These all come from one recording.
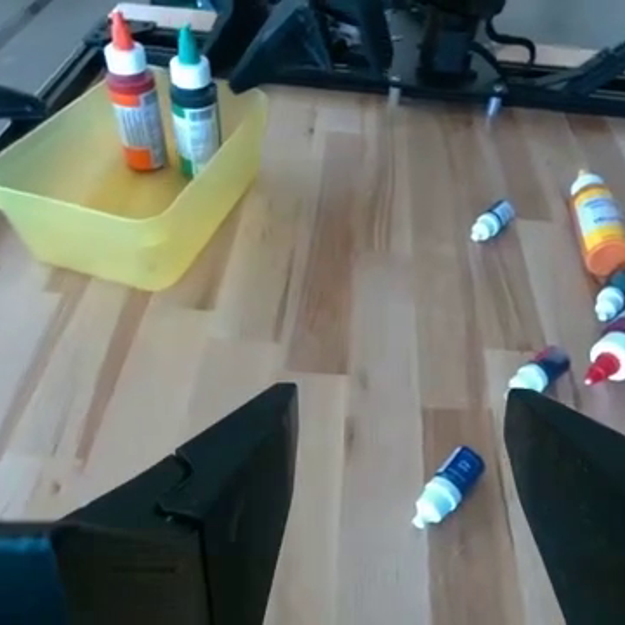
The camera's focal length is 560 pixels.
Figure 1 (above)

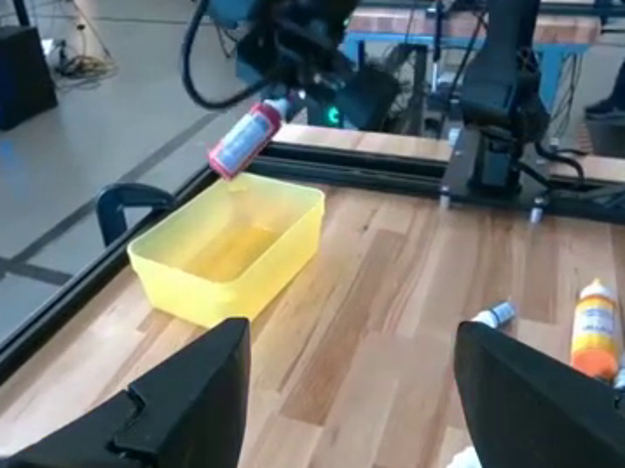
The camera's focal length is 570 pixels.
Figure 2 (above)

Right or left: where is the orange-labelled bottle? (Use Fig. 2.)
right

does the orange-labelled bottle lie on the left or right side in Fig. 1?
right

